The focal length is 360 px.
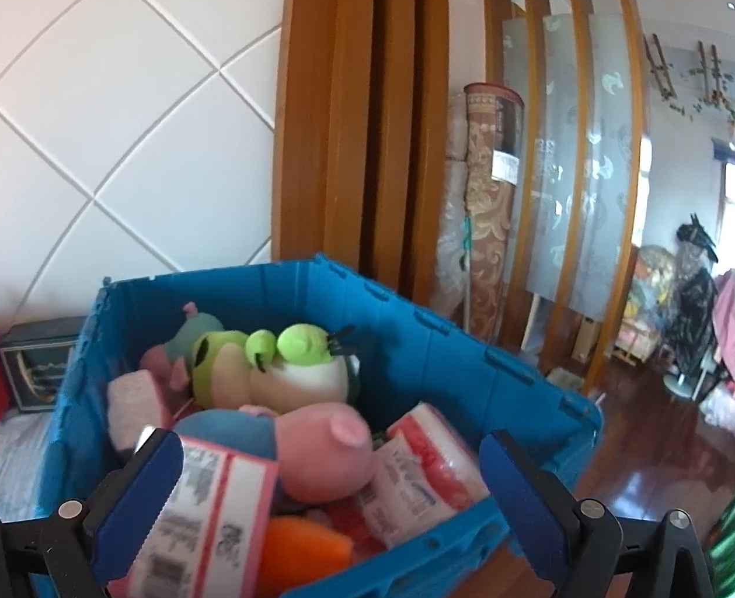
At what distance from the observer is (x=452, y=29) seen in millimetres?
1058

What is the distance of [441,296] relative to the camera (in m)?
1.135

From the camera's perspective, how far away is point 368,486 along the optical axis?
0.273 meters

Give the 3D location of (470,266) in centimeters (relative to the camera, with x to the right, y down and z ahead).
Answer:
(34.2, -10.9, 116.3)

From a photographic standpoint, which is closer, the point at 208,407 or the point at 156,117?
the point at 208,407

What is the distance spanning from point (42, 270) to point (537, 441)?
38.08 inches

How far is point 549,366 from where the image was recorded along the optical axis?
4.275ft

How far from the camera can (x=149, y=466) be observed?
0.078m

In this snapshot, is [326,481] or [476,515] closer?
[476,515]

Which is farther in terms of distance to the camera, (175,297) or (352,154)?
(352,154)

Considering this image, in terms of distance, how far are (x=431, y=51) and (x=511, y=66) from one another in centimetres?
62.4

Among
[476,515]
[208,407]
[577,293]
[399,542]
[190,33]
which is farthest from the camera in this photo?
[577,293]

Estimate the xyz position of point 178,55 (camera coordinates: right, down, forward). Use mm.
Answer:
(-421, -591, 621)

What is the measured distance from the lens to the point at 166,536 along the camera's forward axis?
5.54 inches

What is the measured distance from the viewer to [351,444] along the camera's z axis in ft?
0.808

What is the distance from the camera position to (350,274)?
573mm

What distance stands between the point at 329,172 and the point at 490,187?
565mm

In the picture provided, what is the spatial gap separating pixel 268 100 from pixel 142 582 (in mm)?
956

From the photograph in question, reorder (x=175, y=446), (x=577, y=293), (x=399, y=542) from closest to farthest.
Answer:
(x=175, y=446)
(x=399, y=542)
(x=577, y=293)

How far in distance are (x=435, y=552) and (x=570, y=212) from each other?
1305 mm

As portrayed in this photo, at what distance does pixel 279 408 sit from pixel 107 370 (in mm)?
209

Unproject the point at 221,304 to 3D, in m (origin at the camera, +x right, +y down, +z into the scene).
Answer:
(-0.261, 0.008, 0.609)

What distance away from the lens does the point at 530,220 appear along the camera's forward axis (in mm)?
1283
